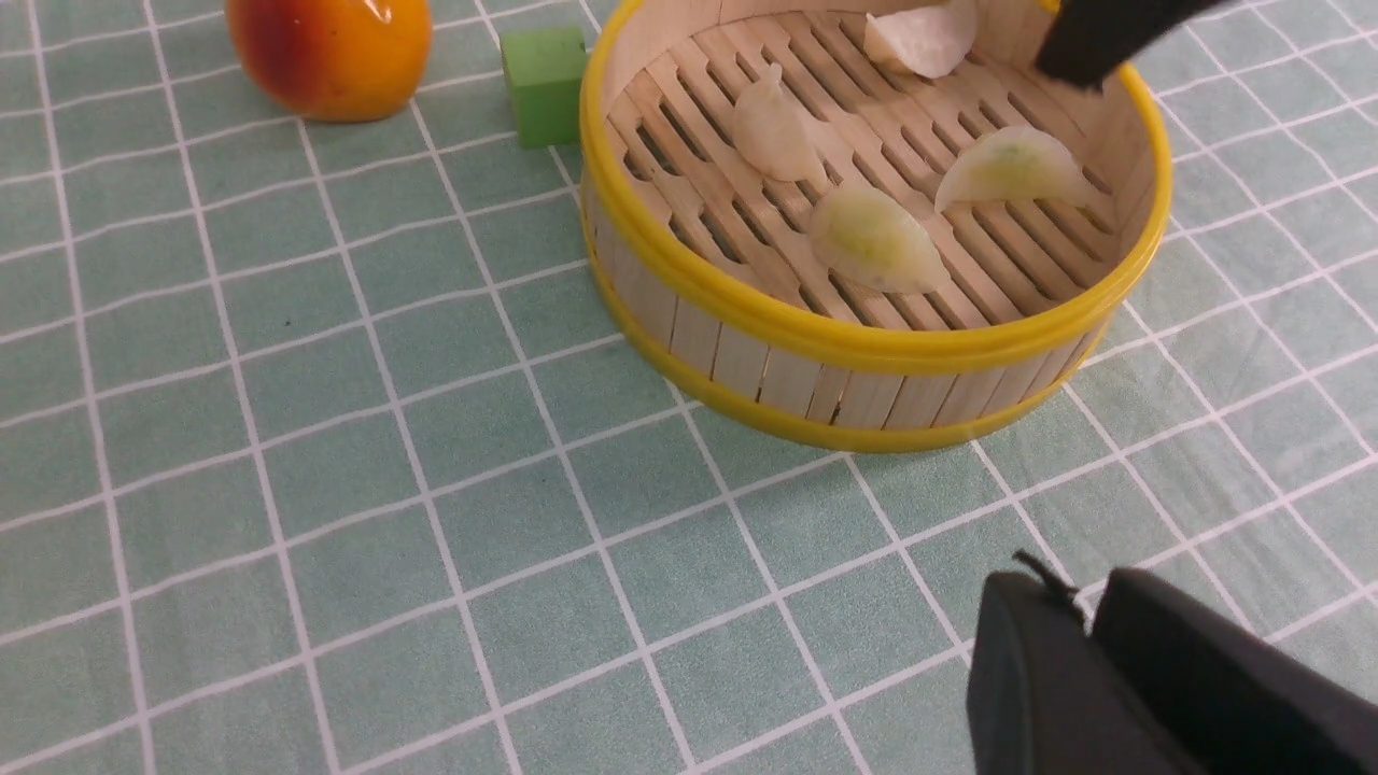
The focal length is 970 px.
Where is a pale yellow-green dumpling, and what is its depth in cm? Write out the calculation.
Position in the image: (1016, 168)
Edge pixels: (949, 169), (1080, 164)
Apparent size = √((1080 − 949)² + (169 − 164)²) = 131 px
Physical size ≈ 5.4 cm
Depth = focal length × physical size / apparent size = 970 × 5.4 / 131 = 40.0 cm
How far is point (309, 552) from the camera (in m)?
0.322
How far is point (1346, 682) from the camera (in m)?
0.324
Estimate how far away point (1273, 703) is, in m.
0.084
